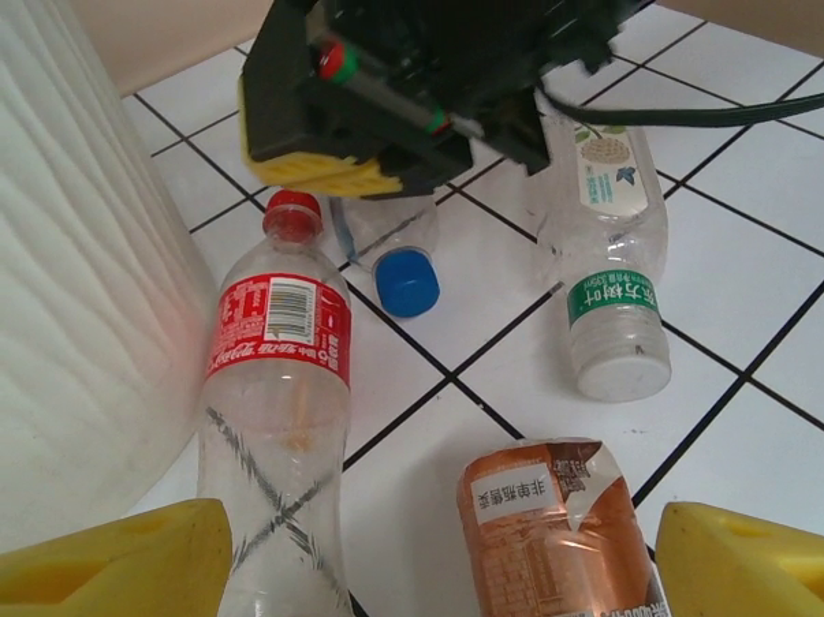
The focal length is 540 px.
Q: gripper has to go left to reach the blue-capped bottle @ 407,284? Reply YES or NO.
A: YES.
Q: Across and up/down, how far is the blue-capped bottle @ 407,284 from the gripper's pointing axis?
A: Aligning the claw with the blue-capped bottle @ 407,284 in the end effector's frame takes 1.5 cm left and 2.4 cm down.
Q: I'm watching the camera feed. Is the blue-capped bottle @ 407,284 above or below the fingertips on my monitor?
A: The blue-capped bottle @ 407,284 appears above the fingertips in the frame.
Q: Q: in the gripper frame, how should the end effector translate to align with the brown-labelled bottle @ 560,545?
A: 3.7 cm right and 5.9 cm down, then it's aligned.
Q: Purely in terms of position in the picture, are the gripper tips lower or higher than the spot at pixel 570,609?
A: The gripper tips are higher in the picture.
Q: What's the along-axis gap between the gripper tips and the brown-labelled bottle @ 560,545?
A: The brown-labelled bottle @ 560,545 is 4.9 cm ahead.
